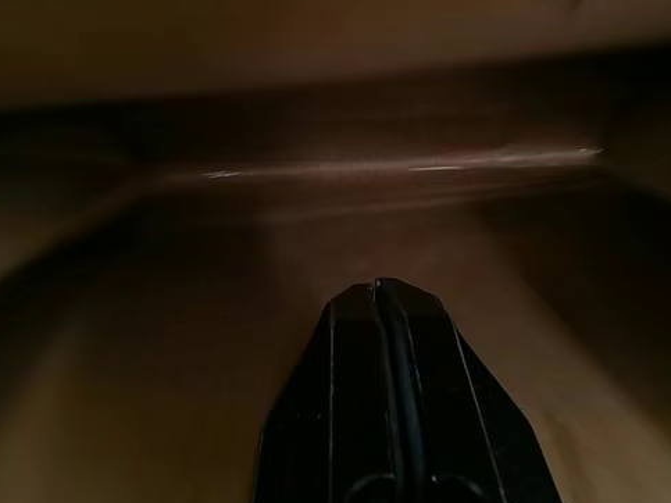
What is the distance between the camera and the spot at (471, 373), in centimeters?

About 7.0 cm from the camera.

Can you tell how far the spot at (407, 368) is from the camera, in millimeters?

68 mm.

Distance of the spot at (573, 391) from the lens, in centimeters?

It's 11.0 cm away.

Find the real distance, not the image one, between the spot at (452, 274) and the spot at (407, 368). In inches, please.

approx 2.8 in

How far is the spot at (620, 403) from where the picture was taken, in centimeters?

The spot at (620, 403) sits about 10.8 cm away.

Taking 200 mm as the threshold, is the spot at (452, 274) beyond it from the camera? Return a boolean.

false

